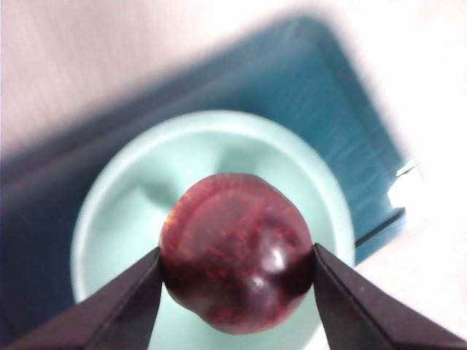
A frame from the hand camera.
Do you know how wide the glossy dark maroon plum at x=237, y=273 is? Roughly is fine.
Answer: 5 centimeters
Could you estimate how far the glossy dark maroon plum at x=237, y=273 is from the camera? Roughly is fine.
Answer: I'd say 10 centimeters.
